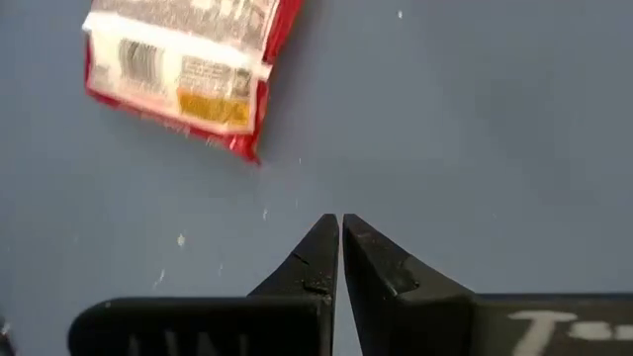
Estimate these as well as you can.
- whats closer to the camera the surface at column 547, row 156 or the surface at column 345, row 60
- the surface at column 547, row 156
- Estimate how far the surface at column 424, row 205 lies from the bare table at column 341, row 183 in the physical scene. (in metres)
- 0.043 m
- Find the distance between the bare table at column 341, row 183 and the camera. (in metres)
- 0.172 m
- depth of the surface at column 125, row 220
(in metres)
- 0.236 m
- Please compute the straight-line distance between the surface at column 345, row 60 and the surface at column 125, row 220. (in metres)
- 0.194 m
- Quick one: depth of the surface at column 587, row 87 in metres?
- 0.130 m
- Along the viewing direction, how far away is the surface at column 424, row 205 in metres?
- 0.156 m
